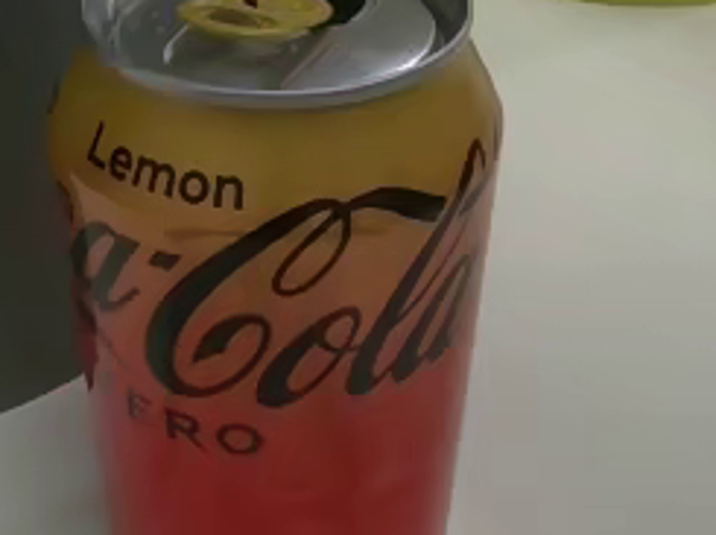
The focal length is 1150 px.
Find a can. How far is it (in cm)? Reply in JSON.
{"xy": [279, 296], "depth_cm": 14.8}
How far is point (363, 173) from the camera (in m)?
0.14
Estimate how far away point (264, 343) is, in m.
0.15
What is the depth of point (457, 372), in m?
0.18
